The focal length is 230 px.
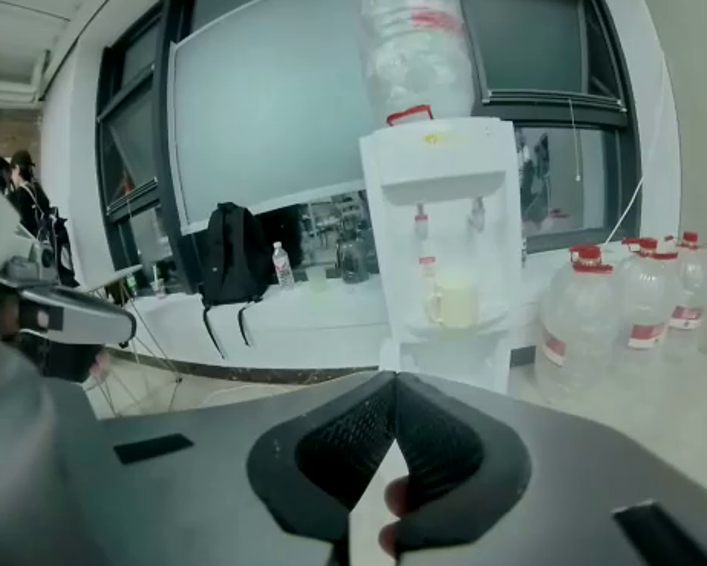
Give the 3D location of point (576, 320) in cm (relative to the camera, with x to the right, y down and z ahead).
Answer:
(61.9, 12.4, 47.0)

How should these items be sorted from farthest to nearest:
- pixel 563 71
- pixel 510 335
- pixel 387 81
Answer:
pixel 563 71 > pixel 510 335 > pixel 387 81

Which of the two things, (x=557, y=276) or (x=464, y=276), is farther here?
(x=557, y=276)

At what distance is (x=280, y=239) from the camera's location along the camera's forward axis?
1291 mm

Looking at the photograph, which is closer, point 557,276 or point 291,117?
point 557,276

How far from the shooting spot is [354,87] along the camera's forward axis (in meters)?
0.865

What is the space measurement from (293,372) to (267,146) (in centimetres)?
110.5

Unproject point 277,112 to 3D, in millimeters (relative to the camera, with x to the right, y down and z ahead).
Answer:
(-412, -836, 979)

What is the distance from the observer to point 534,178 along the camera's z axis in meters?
0.874

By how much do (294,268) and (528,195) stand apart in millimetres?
1316

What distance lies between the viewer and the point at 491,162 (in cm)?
34.0

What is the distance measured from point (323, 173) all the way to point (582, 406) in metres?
1.428

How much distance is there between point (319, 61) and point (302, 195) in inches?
26.61

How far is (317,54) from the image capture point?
827 millimetres

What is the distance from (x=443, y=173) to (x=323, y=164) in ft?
2.698

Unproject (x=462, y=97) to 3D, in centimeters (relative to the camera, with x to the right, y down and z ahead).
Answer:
(21.0, -37.9, 34.7)

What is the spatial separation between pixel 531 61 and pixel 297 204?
140.6 centimetres

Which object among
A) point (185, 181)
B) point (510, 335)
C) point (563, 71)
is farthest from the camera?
point (185, 181)

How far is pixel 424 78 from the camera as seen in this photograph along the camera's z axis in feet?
1.090

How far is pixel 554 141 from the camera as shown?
778mm

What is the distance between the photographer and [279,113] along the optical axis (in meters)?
0.981

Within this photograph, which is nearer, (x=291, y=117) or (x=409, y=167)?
(x=409, y=167)

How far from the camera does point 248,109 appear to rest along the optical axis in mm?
1003
